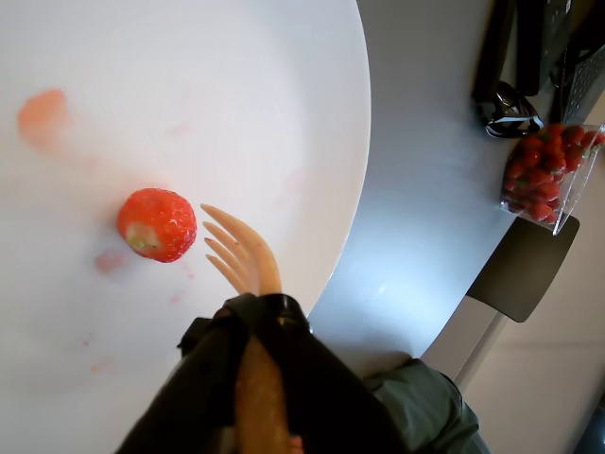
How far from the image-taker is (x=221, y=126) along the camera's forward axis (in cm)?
23.4

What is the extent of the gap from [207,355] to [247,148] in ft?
0.499

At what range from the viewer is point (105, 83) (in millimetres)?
190

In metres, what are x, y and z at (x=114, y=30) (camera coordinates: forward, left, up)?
(0.185, 0.064, 0.059)

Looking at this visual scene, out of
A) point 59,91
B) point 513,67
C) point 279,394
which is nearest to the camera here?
point 279,394

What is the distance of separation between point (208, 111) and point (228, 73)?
16 millimetres

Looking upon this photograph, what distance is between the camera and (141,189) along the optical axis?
0.216m

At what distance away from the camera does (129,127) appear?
0.203 m

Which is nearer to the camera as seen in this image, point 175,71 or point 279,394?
point 279,394

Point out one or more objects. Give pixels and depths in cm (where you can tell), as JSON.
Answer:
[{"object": "plate", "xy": [265, 85], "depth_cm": 24.2}, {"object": "fork", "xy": [240, 254]}, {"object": "strawberry", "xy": [157, 223]}]

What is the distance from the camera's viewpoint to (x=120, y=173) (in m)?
0.208

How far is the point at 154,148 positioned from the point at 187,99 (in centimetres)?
2.1

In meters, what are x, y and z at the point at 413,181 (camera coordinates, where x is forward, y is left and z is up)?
(0.361, -0.052, 0.025)

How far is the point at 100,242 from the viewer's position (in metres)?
0.213

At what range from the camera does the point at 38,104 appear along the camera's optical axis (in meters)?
0.176

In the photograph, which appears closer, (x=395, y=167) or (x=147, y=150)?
(x=147, y=150)

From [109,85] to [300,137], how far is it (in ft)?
0.319

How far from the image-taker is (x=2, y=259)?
0.613 feet
